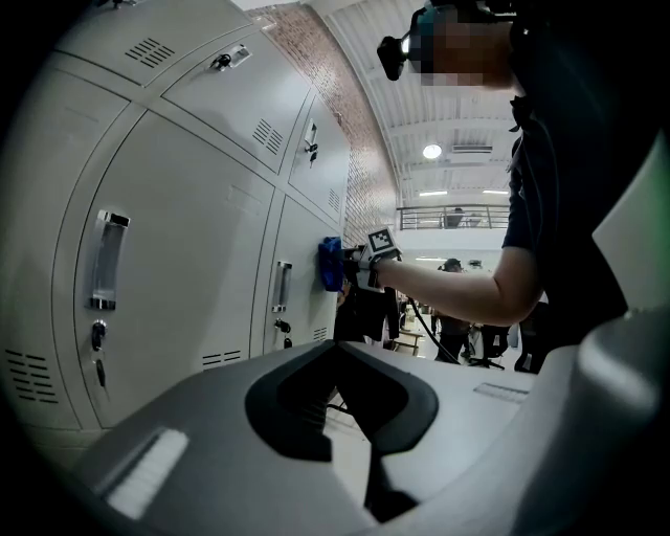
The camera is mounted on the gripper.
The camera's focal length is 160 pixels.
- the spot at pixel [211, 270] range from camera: 20 cm
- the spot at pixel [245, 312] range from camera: 25 cm
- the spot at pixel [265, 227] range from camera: 28 cm
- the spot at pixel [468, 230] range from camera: 395 cm
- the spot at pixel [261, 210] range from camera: 27 cm
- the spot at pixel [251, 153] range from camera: 23 cm
